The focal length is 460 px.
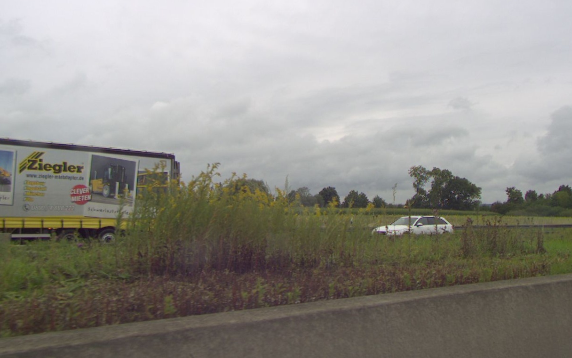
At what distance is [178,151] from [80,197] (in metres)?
4.29

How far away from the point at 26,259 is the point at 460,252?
470cm

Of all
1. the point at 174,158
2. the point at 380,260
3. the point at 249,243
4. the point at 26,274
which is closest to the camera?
the point at 26,274

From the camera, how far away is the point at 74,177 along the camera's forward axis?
16.5 m

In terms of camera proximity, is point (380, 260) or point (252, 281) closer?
point (252, 281)

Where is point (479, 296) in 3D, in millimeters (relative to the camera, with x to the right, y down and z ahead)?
(1323, 776, 3254)

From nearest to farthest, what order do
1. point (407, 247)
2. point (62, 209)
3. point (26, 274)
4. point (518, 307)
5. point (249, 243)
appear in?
1. point (26, 274)
2. point (518, 307)
3. point (249, 243)
4. point (407, 247)
5. point (62, 209)

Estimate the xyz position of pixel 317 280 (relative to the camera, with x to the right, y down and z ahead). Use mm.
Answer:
(213, 675, 3193)

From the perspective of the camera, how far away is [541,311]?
361 cm

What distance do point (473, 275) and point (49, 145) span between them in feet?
52.2

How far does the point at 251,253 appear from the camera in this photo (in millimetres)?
4420

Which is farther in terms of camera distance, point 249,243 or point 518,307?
point 249,243

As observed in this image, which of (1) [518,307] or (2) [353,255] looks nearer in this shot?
(1) [518,307]

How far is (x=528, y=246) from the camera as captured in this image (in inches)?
264

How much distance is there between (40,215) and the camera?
619 inches

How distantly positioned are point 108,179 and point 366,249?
569 inches

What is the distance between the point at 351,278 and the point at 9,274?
2.44 metres

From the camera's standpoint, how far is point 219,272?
3626 mm

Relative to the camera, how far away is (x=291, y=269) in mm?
4043

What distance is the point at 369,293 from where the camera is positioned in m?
2.92

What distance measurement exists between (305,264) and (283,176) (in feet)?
3.79

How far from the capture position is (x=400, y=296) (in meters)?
2.86

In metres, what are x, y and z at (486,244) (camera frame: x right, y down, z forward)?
(2.72, 0.87, 6.48)
